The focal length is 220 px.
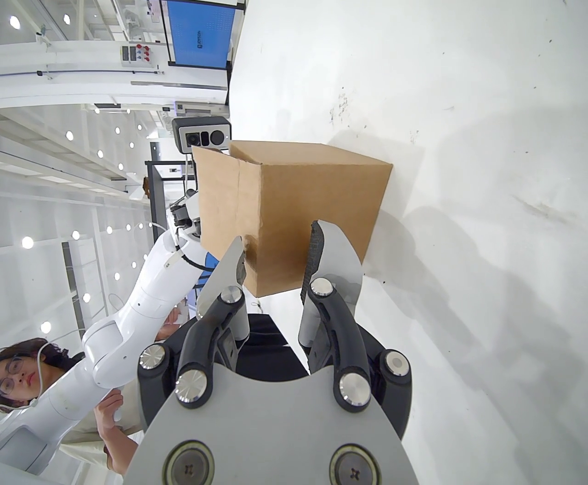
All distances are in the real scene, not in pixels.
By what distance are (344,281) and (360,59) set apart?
142 mm

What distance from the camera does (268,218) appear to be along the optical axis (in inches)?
4.17

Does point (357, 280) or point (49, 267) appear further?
point (49, 267)

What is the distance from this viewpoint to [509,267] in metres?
0.07

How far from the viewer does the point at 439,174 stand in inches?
3.75

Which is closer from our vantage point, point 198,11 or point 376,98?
point 376,98

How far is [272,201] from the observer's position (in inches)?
4.07

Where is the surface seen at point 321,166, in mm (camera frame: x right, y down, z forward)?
(18, -32, 106)

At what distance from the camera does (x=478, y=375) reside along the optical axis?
0.08m

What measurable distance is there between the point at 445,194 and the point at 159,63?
385.8cm

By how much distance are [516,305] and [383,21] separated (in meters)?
0.15

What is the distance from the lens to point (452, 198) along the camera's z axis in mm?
91

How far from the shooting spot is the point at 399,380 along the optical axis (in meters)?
0.06

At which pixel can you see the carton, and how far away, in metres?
[312,193], 0.109 metres

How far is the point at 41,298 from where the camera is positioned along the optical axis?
3.30 m

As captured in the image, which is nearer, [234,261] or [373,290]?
[234,261]

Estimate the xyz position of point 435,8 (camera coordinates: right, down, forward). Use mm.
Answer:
(67, -99, 84)
